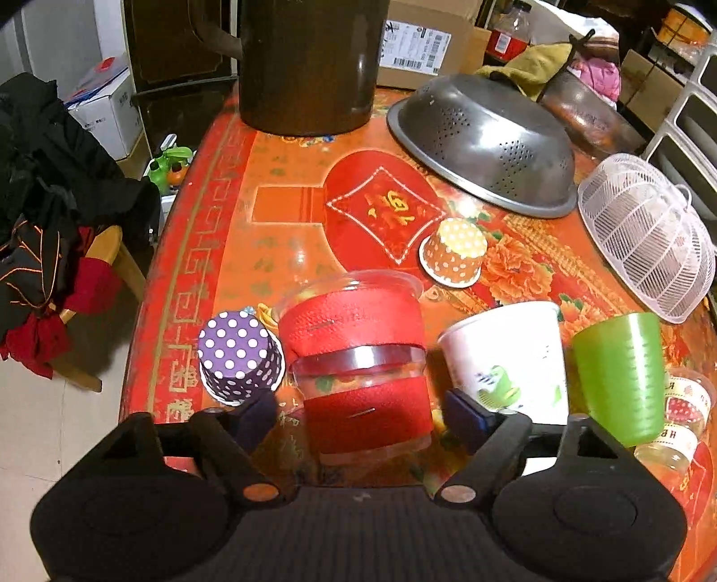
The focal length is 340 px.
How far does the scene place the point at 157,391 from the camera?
0.554 ft

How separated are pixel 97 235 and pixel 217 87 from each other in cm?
54.4

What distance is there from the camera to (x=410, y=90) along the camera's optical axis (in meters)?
0.411

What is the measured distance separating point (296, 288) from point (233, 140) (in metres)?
0.200

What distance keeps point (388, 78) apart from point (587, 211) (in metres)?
0.324

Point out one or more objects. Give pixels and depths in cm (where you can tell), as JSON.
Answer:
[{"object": "white mesh food cover", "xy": [645, 237]}, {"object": "purple dotted paper cup", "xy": [237, 358], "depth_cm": 15.4}, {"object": "brown jug", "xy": [309, 63], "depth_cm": 24.6}, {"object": "green cup", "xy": [622, 376], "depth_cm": 15.8}, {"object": "white paper cup", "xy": [506, 358], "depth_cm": 13.8}, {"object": "steel colander", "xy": [488, 143], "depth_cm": 28.2}]

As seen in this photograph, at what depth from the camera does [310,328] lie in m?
0.134

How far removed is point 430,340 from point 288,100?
0.267 meters

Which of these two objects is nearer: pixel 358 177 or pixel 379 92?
pixel 358 177

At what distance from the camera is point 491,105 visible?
28.0 cm

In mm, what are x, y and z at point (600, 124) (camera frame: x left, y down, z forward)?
(-424, -338, 394)

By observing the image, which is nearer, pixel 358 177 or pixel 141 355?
pixel 141 355

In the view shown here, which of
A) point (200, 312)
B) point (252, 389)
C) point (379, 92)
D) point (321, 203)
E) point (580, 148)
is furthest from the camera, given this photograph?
point (580, 148)

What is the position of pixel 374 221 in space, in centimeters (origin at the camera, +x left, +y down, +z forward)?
(-1.3, -7.6, 25.9)

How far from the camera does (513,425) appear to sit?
0.302 feet

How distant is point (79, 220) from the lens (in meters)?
0.541

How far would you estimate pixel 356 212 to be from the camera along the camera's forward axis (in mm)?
261

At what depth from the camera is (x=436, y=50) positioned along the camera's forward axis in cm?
35.0
